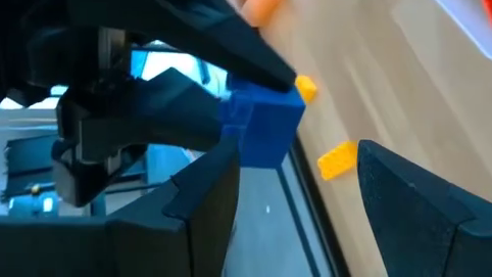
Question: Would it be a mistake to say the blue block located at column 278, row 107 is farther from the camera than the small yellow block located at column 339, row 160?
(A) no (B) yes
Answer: B

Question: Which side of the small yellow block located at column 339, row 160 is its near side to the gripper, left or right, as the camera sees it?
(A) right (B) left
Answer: B

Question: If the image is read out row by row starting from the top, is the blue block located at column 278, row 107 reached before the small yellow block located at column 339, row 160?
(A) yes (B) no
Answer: A

